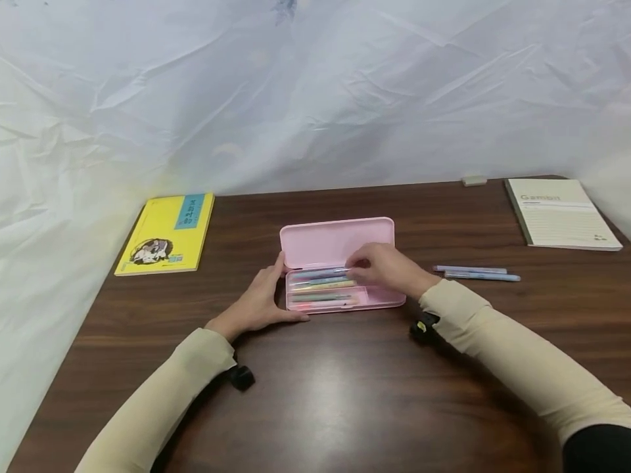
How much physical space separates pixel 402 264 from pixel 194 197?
528mm

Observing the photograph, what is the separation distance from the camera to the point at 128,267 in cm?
59.8

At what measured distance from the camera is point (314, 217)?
69.1 cm

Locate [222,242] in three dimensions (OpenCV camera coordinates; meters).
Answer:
(-0.203, 0.014, 0.656)

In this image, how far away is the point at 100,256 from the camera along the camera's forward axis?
0.58 metres

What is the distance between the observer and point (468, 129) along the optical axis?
0.60 m

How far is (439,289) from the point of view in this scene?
1.325 feet

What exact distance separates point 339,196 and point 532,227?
0.40m

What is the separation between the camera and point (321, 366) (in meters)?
0.46

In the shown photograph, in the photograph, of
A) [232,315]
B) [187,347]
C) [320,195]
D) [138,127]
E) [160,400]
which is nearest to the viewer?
[160,400]

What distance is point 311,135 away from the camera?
1.941ft

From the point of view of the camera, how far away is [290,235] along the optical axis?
54.5 centimetres

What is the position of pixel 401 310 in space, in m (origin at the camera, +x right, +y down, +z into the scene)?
(0.142, 0.136, 0.511)

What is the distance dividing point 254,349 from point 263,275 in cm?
13.1

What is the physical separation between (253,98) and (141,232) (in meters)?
0.41

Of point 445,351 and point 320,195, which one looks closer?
point 445,351

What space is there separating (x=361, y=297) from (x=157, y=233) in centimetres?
46.2

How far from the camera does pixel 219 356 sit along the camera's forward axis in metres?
0.42

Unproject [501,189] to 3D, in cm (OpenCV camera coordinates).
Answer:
(41.3, -11.7, 69.3)

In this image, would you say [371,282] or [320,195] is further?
[320,195]

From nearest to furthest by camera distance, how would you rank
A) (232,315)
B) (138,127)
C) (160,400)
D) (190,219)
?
(160,400) < (232,315) < (138,127) < (190,219)

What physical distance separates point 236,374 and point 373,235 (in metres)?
0.33
